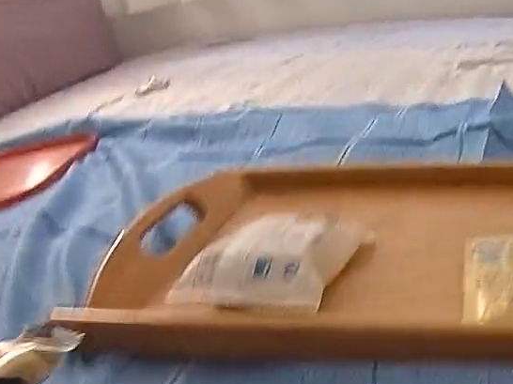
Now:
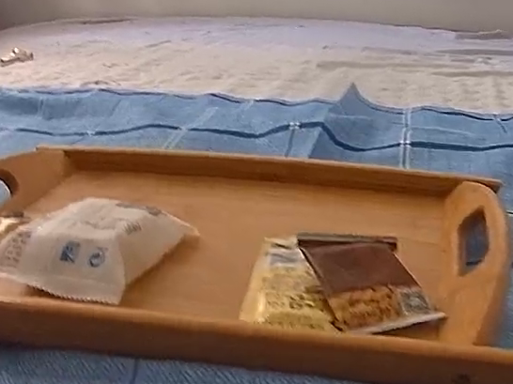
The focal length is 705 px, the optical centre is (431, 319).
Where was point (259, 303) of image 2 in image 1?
[479, 303]
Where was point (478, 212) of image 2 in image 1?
out of view
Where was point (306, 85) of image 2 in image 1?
[452, 87]
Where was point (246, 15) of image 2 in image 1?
[371, 22]
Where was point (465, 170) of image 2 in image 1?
out of view
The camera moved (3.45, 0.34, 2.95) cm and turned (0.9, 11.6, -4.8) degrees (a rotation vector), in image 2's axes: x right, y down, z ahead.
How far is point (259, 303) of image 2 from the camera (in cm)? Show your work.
In image 1: (479, 303)
Lens distortion: small
With the camera's turn undone = (479, 303) rotated by (-0.9, -11.6, 4.8) degrees = (337, 312)
Shift in x = 337 - 259 = 78 px
Pixels from centre = 337 - 431 = -94 px
Depth = (focal length * move right - pixels from centre * move ahead) / shift = (705 * 3.45 - (-94) * 2.95) / 78 = (2432.25 - (-277.3)) / 78 = 2709.55 / 78 = 34.7 cm
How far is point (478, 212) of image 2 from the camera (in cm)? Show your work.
In image 1: out of view, so can't triangulate
Depth ≈ 43.9 cm
